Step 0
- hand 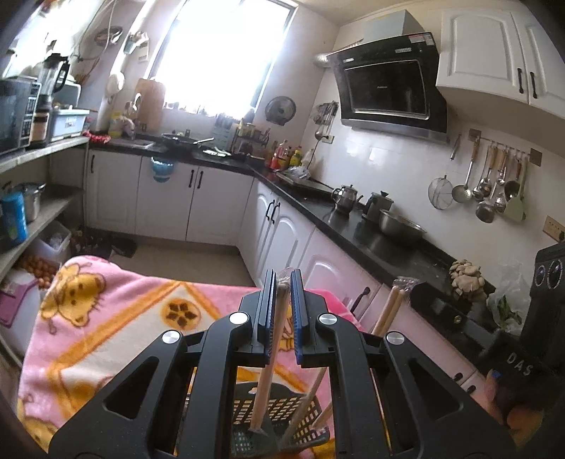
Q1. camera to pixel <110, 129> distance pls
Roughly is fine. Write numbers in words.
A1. forty-nine inches

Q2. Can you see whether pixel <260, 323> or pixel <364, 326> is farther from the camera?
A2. pixel <364, 326>

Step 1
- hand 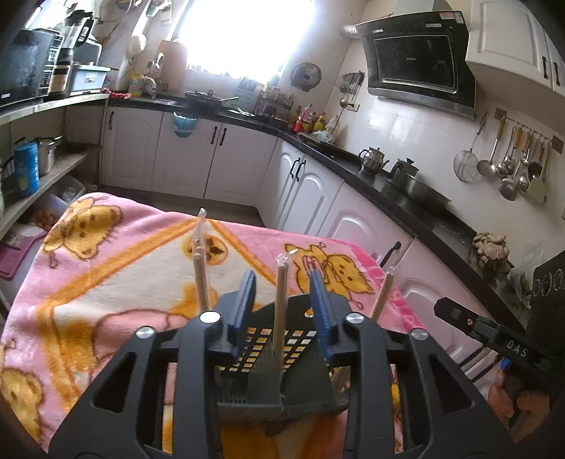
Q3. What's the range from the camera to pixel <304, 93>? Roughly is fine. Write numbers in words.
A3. seventy-one inches

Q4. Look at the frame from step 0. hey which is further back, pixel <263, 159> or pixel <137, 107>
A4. pixel <263, 159>

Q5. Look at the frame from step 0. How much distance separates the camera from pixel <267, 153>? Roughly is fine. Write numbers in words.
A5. seventy-six inches

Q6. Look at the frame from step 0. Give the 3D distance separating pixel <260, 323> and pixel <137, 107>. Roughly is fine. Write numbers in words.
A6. seventy-one inches

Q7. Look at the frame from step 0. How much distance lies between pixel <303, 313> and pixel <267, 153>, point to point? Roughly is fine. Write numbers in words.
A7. seventy-eight inches

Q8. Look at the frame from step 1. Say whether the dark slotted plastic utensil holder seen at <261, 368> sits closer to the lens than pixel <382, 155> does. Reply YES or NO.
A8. YES

